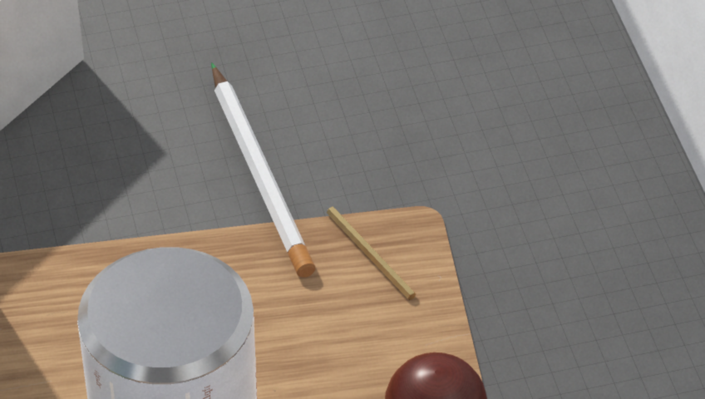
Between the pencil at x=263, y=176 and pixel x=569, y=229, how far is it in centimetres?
Approximately 14.2 centimeters.
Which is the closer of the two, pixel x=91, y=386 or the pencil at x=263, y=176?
Pixel x=91, y=386.
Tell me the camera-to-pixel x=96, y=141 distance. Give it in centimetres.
Approximately 110.6 centimeters.
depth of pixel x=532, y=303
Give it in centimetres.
Approximately 104.1 centimeters.
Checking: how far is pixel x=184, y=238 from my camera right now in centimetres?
Approximately 106.4 centimeters.
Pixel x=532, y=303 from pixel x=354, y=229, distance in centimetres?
Approximately 8.9 centimeters.
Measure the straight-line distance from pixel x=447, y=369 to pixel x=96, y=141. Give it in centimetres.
Approximately 23.6 centimeters.
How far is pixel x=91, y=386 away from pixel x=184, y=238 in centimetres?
Approximately 18.4 centimeters.
